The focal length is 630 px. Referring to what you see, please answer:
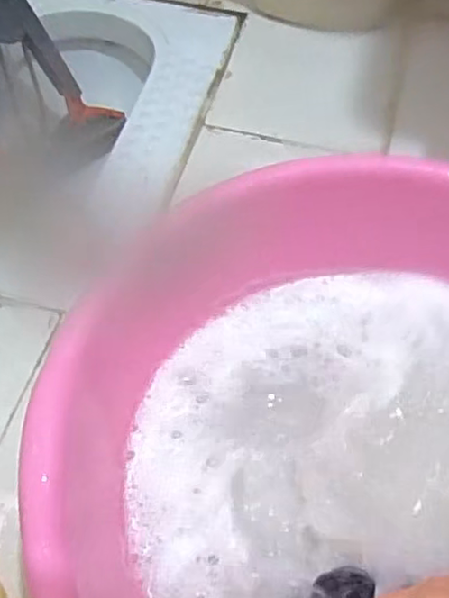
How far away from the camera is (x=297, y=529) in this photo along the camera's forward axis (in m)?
0.499

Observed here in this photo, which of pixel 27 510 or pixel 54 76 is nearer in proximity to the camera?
pixel 27 510

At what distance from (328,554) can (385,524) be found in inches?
2.10

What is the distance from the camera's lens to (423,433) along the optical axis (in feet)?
1.751

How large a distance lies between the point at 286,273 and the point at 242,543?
0.803ft

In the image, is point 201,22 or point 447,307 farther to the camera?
point 201,22

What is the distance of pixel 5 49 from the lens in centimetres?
83.1

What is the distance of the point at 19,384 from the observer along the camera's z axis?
2.074ft

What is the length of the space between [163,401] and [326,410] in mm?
140

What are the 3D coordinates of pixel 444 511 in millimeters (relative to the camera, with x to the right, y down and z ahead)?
(179, 175, 513)

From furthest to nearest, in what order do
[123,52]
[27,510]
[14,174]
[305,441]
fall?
1. [123,52]
2. [14,174]
3. [305,441]
4. [27,510]

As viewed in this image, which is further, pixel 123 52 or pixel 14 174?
pixel 123 52

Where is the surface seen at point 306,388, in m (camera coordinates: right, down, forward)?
(0.073, 0.082, 0.568)

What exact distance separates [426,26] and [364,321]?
0.563 metres

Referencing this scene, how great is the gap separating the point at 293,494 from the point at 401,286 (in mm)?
225

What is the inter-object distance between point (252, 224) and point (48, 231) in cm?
46.7

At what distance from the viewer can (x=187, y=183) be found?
2.634 feet

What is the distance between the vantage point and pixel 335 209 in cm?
55.6

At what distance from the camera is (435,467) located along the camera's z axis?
1.726 feet

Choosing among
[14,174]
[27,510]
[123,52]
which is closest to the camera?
[27,510]

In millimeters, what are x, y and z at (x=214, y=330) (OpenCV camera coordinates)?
(-10, 30, 583)

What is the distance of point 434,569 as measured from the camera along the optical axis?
49.0 centimetres

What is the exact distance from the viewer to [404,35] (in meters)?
0.909
